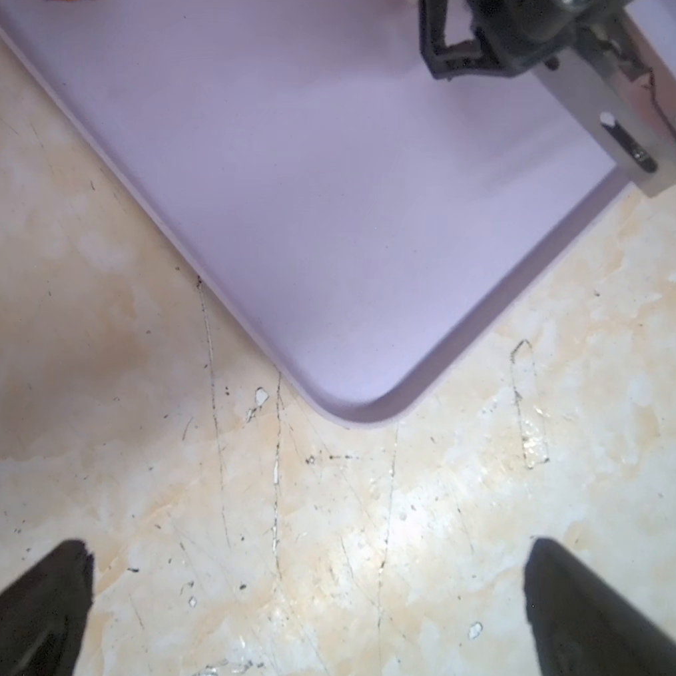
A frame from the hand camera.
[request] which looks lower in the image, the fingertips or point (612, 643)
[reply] Point (612, 643).
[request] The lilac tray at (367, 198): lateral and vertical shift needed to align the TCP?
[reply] Right: 3.1 cm, up: 3.7 cm.
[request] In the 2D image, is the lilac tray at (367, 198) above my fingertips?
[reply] Yes.
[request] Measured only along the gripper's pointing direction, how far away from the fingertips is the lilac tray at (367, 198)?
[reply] Approx. 15.1 cm.
